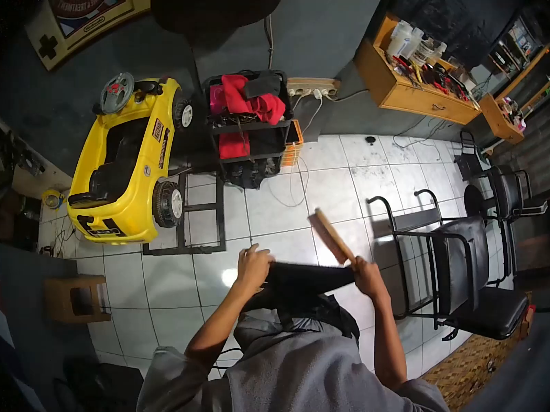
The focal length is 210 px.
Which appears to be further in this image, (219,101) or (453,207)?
(453,207)

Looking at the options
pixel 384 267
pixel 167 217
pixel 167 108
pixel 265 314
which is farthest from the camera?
pixel 384 267

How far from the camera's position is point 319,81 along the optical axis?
2.976 feet

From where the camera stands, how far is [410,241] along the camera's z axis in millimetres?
1381

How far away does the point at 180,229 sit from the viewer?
4.218ft

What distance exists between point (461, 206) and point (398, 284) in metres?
1.22

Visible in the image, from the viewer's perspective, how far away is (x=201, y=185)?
139.8 cm

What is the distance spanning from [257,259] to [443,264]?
937mm

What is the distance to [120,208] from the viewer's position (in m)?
0.47

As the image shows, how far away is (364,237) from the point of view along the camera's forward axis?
4.455 feet

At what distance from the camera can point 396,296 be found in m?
1.12

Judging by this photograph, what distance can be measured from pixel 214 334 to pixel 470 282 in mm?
1009

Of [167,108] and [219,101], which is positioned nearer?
[167,108]

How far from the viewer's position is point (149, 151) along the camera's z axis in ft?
1.79

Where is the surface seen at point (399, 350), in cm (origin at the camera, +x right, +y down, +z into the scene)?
(25.7, 30.7, 30.8)

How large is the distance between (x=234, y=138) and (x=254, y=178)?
299mm

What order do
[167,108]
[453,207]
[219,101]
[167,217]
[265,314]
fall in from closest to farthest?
[265,314], [167,217], [167,108], [219,101], [453,207]

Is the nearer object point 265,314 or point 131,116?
point 265,314

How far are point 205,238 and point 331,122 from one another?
1189 millimetres

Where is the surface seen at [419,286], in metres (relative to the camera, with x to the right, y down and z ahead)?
(1.132, 0.635, 1.284)

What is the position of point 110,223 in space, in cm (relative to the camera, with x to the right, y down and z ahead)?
(-48.3, 4.6, 47.5)

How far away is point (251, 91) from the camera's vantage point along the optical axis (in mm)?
720

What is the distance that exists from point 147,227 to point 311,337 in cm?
53.0
